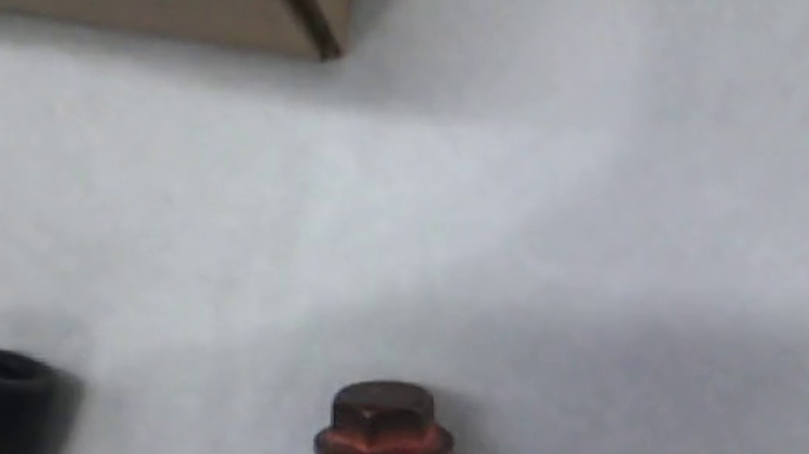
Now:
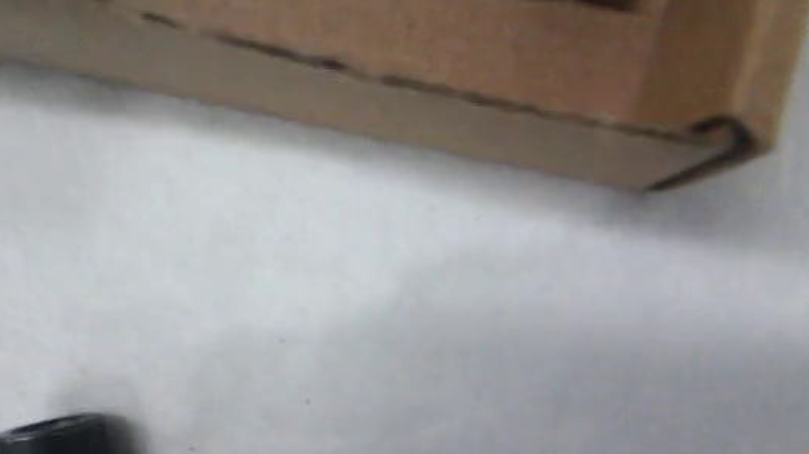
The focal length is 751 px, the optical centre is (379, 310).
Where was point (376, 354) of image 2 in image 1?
[45, 235]
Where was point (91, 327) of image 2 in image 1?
out of view
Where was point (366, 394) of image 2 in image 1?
[39, 278]
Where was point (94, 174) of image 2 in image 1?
out of view
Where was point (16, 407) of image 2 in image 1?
out of view
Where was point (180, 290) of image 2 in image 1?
out of view
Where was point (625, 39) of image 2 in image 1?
out of view
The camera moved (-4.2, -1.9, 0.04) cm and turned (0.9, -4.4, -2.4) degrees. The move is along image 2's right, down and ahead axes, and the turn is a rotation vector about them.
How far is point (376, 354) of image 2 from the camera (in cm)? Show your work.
Same point in image 1: (45, 235)
Lens distortion: small
With the camera's turn undone = (45, 235) rotated by (-0.9, 4.4, 2.4) degrees = (115, 237)
Disparity in x = 115 - 376 = -261 px
Pixels from centre = 115 - 379 = -264 px
Depth = (focal length · move right - pixels from centre · move ahead) / disparity = (751 · (-4.2) - (-264) · 0.04) / (-261) = (-3154.2 - (-10.56)) / (-261) = -3143.64 / (-261) = 12.0 cm
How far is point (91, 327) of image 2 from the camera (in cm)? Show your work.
Same point in image 1: out of view, so can't triangulate
Depth by eye ≈ 13.0 cm
